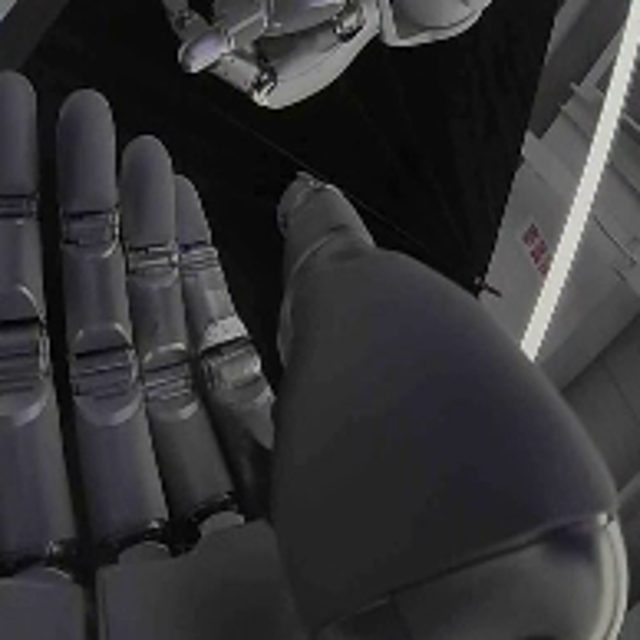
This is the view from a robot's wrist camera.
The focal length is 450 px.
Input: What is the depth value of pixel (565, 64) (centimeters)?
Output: Roughly 250.7 centimeters
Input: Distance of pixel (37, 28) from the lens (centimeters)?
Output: Roughly 41.9 centimeters
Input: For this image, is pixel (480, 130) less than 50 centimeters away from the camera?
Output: Nope
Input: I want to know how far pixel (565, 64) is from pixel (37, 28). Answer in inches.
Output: Roughly 121.2 inches
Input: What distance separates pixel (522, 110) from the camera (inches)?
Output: Roughly 47.9 inches
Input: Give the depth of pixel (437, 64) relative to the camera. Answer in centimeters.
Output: Roughly 105.1 centimeters
